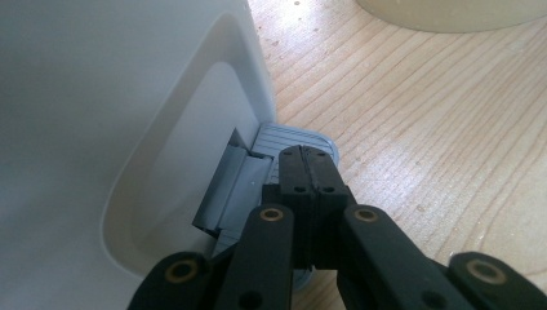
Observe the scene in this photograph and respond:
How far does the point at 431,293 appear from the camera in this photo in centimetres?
4.7

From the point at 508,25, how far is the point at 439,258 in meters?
0.12

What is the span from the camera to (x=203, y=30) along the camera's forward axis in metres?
0.07

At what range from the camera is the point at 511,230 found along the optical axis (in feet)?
0.33

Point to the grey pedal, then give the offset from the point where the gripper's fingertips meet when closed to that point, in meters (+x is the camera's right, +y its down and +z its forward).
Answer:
(293, 141), offset (-0.002, -0.013, -0.001)

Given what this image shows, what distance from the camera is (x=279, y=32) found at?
0.586 feet

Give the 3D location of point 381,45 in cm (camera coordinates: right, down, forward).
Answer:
(5.9, -6.0, 15.4)

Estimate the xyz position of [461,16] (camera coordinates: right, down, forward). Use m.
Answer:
(0.095, -0.070, 0.141)

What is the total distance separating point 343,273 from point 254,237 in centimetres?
2.9

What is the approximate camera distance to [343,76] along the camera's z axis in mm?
150

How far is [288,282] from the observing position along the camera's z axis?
50 mm

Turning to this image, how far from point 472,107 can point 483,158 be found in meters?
0.03

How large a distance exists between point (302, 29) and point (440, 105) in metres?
0.09

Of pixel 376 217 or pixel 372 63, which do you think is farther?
pixel 372 63

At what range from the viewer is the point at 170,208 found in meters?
0.08

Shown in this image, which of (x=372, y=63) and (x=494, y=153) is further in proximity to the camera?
(x=372, y=63)

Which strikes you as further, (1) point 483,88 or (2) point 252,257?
(1) point 483,88

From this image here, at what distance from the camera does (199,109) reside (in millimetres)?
80
